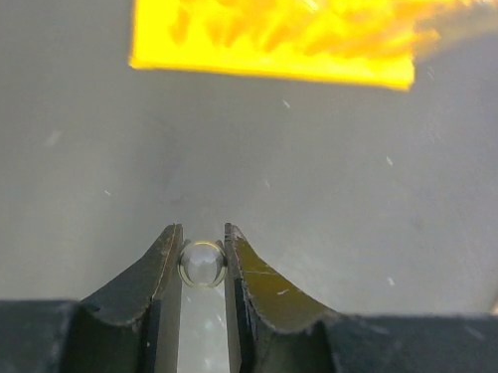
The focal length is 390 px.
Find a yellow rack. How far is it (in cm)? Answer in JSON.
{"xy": [265, 41], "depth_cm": 30.2}
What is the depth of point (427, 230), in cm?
34.7
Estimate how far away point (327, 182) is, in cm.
33.4
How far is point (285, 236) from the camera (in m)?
0.332
